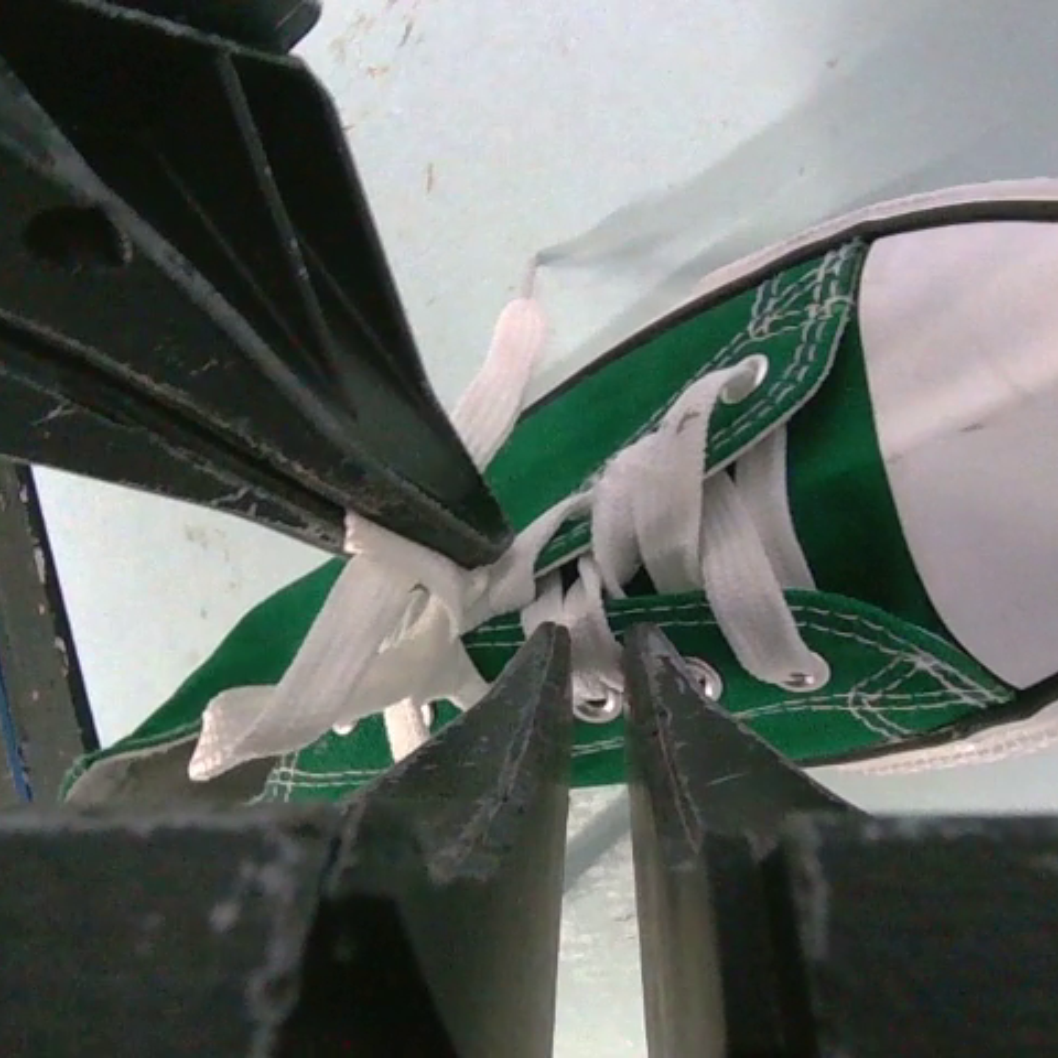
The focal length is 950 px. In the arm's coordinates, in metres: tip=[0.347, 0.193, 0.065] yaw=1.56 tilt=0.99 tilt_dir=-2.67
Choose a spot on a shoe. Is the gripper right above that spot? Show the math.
Shoe: pixel (981, 463)
Spot straight below the gripper: (593, 643)
Gap right in the image ≈ 0.056 m
Gap up in the image ≈ 0.028 m
Image right, in the arm's axes = (cos(yaw), sin(yaw)) = (cos(1.56), sin(1.56)) = (0.011, 1.000)
Image up, in the arm's axes = (-sin(yaw), cos(yaw)) = (-1.000, 0.011)
Move = gap right × image right + gap up × image up = 0.056 × (0.011, 1.000) + 0.028 × (-1.000, 0.011) = (-0.027, 0.056) m
Goal = tip + move = (0.347, 0.193) + (-0.027, 0.056) = (0.320, 0.249) m
Length of the move = √((-0.027)² + 0.056²) = 0.062 m
Lined up (within 0.02 m)? 0.062 ≥ 0.02, so no
